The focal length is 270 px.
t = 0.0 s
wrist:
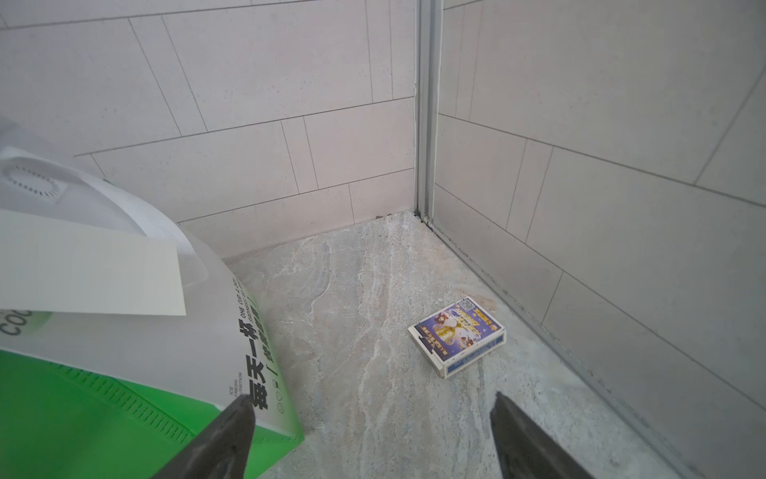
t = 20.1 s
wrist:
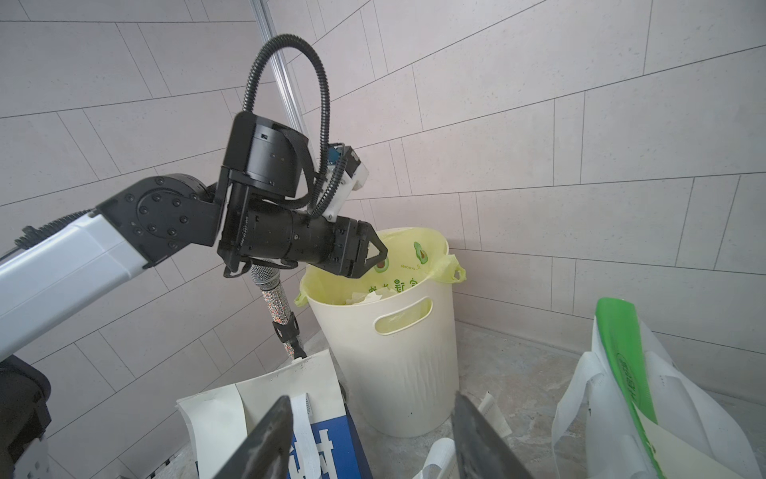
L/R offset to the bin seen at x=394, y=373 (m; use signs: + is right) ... 0.033
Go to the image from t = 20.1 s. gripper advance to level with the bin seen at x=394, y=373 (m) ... 0.237
